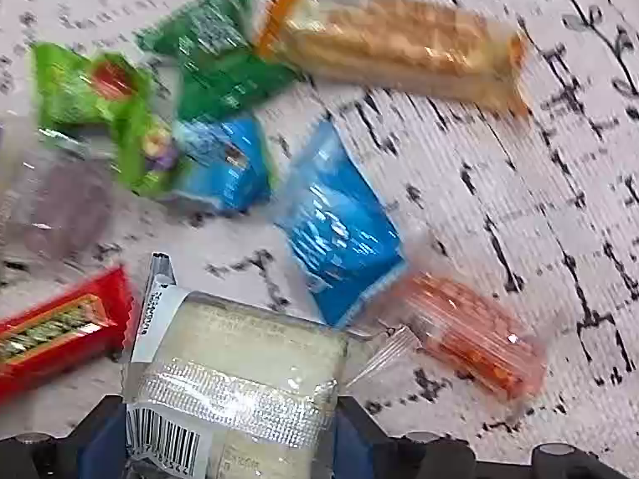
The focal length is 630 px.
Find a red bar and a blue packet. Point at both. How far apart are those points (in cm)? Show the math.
Red bar: pixel (45, 336), depth ≈ 21.1 cm
Blue packet: pixel (338, 227), depth ≈ 19.4 cm
Gap in the image plane ≈ 10.5 cm
Depth gap = 21.1 - 19.4 = 1.7 cm
Distance = √(gap in the image plane² + depth gap²) = √(10.5² + 1.7²) = 10.6 cm
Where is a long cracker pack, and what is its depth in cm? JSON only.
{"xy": [397, 51], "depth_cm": 21.0}
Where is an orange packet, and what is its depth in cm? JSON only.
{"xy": [472, 336], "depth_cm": 17.8}
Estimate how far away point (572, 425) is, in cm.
17.0
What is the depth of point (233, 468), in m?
0.131
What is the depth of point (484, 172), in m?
0.208
